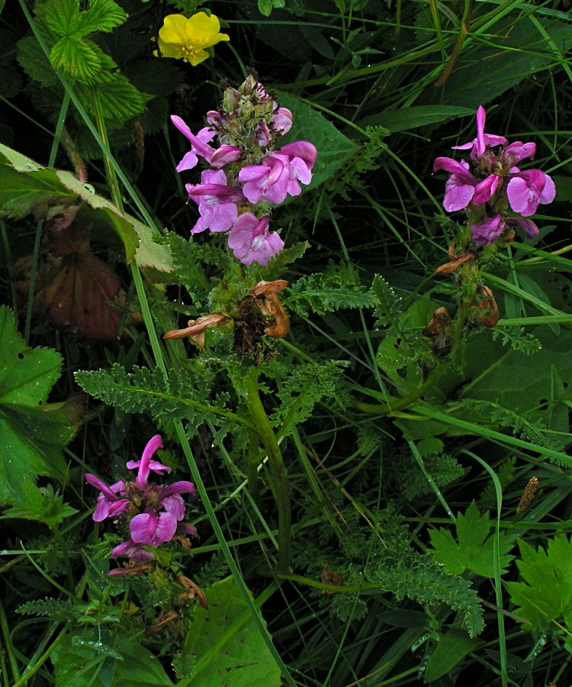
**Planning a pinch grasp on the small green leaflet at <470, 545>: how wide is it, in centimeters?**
Approximately 2.8 cm.

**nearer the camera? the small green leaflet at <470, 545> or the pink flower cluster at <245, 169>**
The pink flower cluster sits closer.

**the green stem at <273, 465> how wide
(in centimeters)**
About 0.4 cm.

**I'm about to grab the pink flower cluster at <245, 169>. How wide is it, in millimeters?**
39 mm

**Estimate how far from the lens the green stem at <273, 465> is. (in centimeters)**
Roughly 34.2 cm from the viewpoint.

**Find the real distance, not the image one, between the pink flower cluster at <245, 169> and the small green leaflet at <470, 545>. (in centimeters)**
About 16.2 cm.

